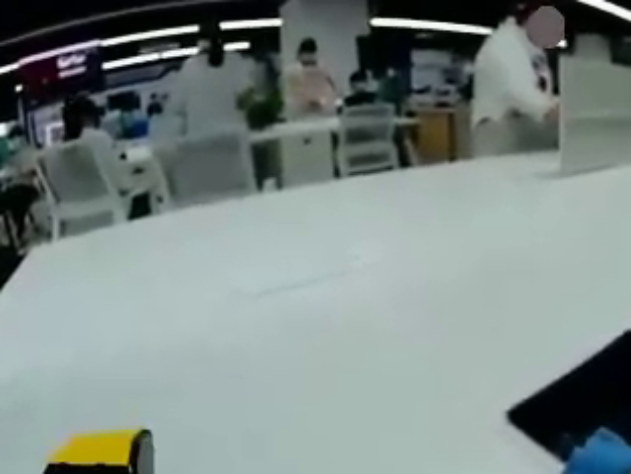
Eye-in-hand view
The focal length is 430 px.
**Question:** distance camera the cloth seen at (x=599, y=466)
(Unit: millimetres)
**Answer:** Looks like 214 mm.

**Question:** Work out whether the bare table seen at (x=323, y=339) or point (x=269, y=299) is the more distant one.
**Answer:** Looks like point (x=269, y=299).

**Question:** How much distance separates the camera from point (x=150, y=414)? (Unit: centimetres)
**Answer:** That's 38.5 cm.

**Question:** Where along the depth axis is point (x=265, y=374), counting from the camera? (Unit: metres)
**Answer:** It's 0.438 m away.

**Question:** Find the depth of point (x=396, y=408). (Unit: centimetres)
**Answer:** Maybe 36.3 cm.

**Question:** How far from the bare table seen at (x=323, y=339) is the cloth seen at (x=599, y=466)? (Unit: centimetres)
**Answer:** Looks like 33.2 cm.

